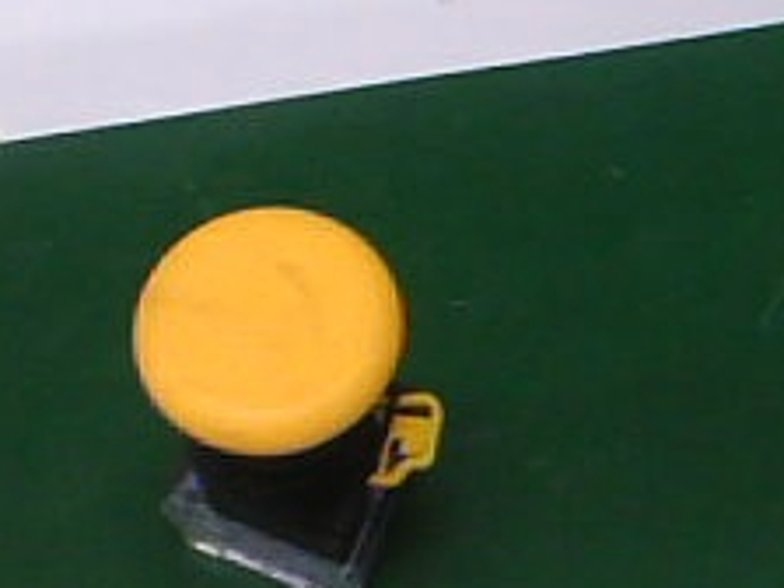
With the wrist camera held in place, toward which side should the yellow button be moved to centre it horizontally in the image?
right
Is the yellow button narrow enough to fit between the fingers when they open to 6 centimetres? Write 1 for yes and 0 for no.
1
